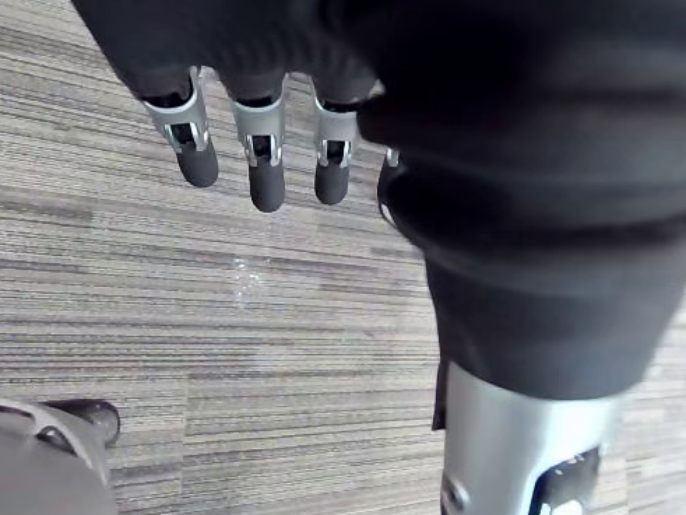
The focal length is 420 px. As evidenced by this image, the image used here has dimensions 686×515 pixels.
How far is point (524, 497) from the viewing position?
80 mm

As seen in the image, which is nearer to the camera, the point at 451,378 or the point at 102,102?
the point at 451,378

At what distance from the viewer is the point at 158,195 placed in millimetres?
595

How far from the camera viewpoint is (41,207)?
0.526 meters

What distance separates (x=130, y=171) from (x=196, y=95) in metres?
0.529

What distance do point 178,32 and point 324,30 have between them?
1.20 inches

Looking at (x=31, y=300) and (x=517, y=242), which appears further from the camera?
(x=31, y=300)

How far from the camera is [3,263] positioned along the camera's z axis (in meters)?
0.497

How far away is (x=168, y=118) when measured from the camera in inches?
5.23

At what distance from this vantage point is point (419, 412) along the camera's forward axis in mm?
750

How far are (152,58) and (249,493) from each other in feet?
2.104

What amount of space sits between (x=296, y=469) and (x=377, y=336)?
24.9cm

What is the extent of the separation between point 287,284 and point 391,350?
226 mm

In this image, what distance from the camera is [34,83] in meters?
0.546

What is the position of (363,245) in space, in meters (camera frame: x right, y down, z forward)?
(0.036, -0.020, 0.744)

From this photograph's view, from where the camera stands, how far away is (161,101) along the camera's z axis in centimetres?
12.4

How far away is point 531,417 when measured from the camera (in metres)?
0.074

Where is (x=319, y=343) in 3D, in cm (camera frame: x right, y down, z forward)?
(-3.9, 14.1, 67.5)

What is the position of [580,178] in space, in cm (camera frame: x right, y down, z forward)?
(2.9, -0.9, 5.3)

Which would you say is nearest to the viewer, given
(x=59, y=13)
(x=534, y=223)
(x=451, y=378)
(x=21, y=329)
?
(x=534, y=223)

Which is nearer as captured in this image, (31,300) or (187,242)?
(31,300)

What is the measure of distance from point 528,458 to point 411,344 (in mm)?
701

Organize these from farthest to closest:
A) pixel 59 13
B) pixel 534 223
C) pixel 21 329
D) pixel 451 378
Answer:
1. pixel 59 13
2. pixel 21 329
3. pixel 451 378
4. pixel 534 223
